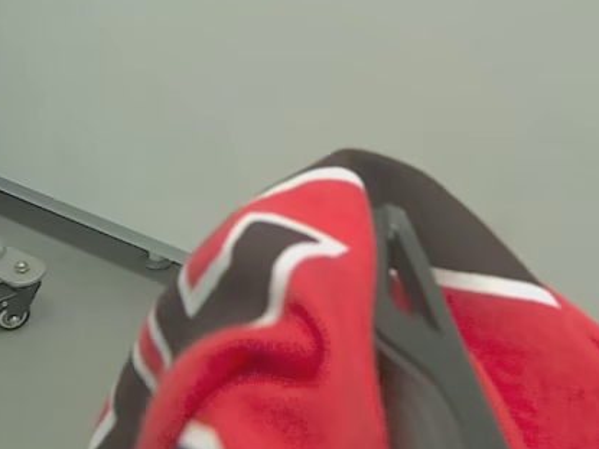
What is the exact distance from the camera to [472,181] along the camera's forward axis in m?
0.65

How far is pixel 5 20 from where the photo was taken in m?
0.80

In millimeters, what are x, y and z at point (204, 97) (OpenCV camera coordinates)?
(-99, -132, 733)

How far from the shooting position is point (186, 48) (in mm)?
715

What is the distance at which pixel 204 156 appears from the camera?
769 millimetres

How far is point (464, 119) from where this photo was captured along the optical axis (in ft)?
2.06

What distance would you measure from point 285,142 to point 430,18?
200mm

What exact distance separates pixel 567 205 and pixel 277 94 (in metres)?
0.29

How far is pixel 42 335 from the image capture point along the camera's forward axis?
2.685ft

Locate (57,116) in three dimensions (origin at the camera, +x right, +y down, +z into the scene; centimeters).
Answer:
(-28.3, -12.7, 83.1)

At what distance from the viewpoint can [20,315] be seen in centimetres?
81.2

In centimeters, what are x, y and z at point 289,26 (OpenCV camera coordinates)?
(-0.9, -18.6, 65.5)

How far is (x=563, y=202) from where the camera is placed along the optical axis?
62.4 centimetres

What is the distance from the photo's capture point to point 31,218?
3.252ft
